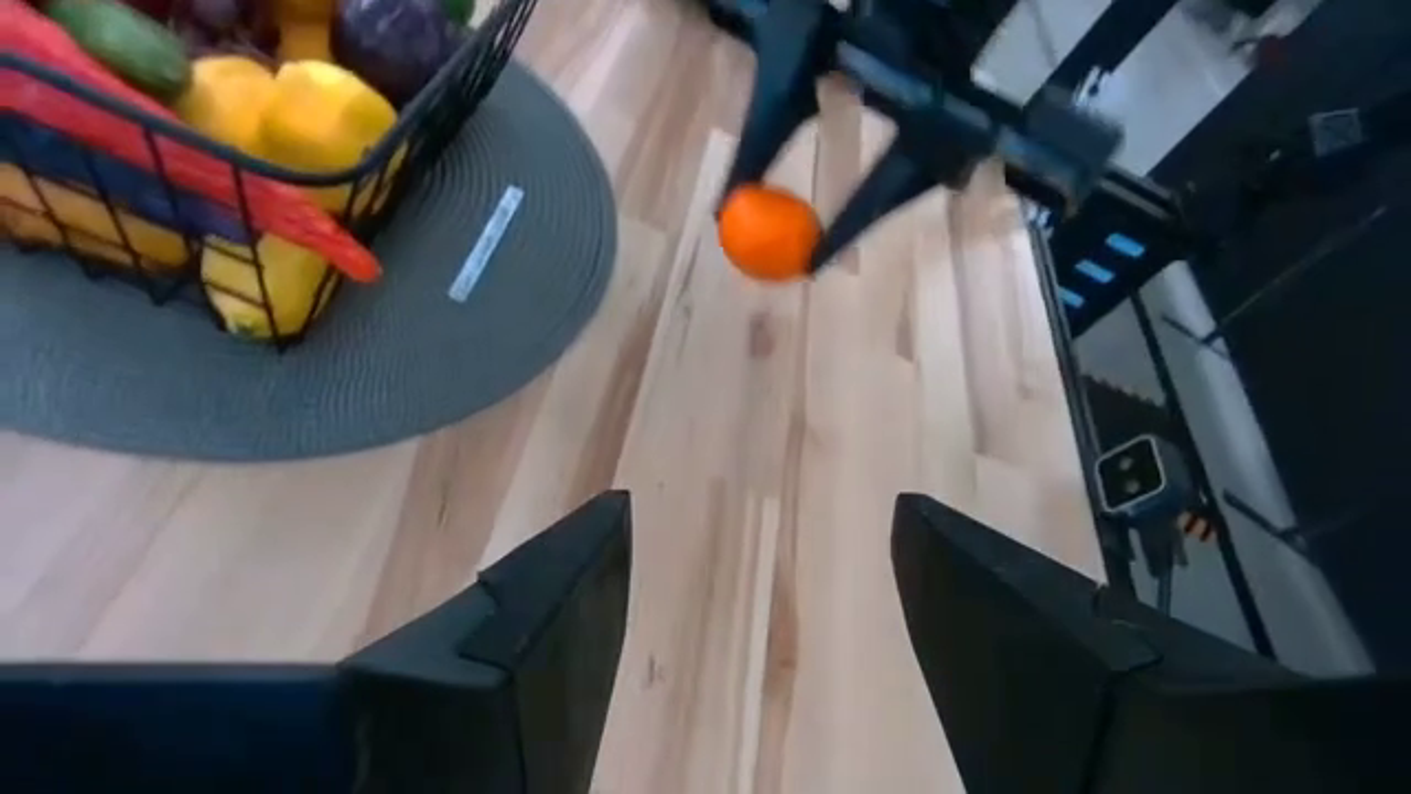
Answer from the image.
After a horizontal mirror of the image, is the orange fruit near (772, 230) found to the right or left of the eggplant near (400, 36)? Answer: left
When the orange fruit near (772, 230) is pulled away from the eggplant, which side of the orange fruit near (772, 230) goes first, right or left? Answer: right
